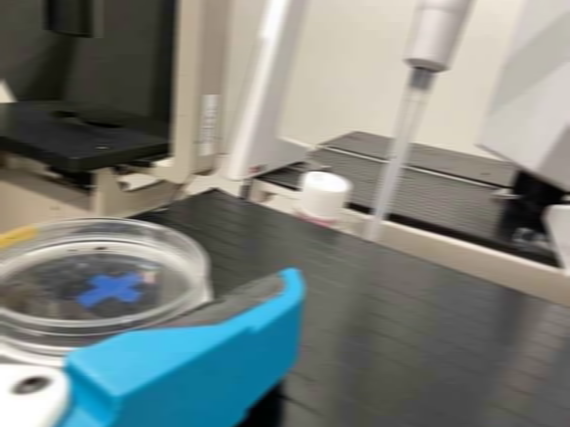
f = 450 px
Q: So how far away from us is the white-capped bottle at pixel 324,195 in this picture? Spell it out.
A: Three hundred forty-five millimetres
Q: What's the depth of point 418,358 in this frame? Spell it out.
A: Two hundred five millimetres
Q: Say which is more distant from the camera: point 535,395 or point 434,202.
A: Point 434,202
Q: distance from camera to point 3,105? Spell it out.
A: Five hundred forty-two millimetres
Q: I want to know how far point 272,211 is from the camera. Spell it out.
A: Three hundred sixty-two millimetres
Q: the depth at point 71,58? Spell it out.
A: One thousand one hundred twenty-two millimetres
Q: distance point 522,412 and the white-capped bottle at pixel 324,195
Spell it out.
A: Two hundred millimetres
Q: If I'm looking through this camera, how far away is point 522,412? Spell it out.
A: One hundred eighty-two millimetres
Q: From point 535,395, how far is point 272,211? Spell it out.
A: Two hundred twenty-one millimetres
